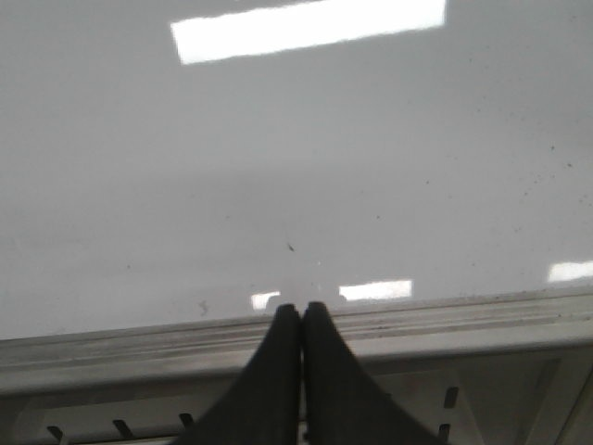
Taking x to grow rightward, would the offset dx = x_object - x_centre for the rail near x=140, y=358 be negative or positive?

Negative

If this image were displayed mirrored, would the rail near x=140, y=358 show up on the right or left half?

Right

